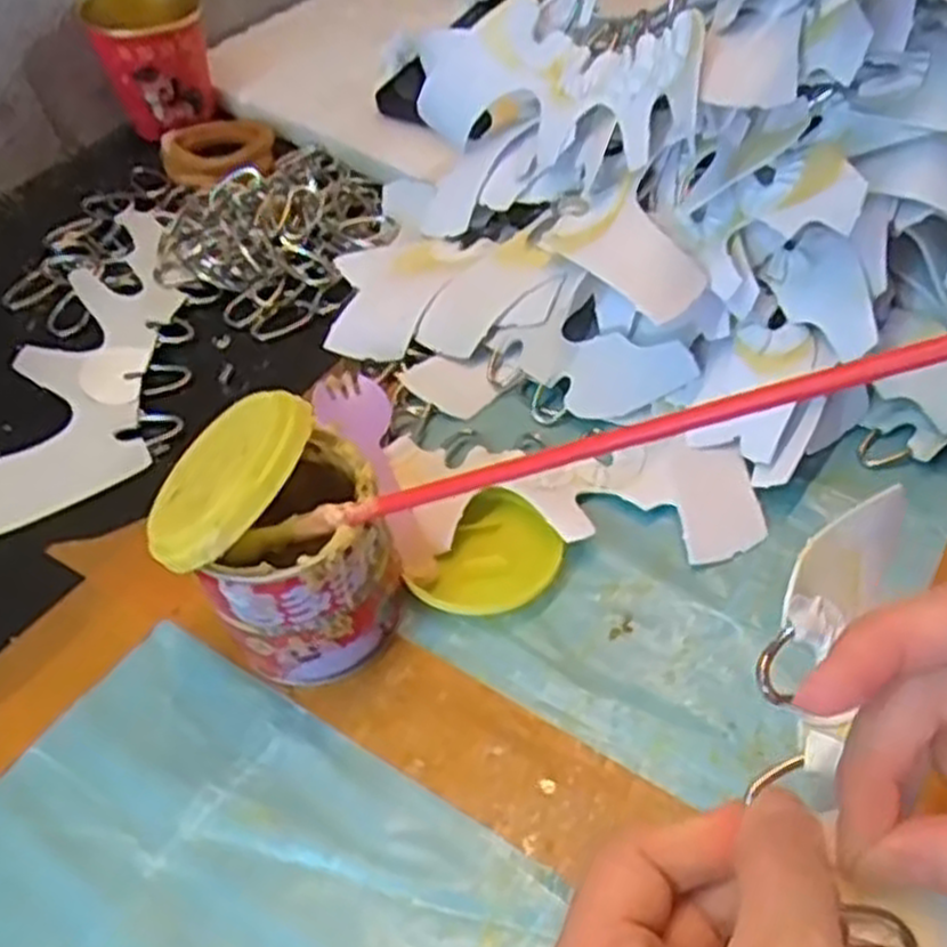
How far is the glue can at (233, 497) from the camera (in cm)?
30.7
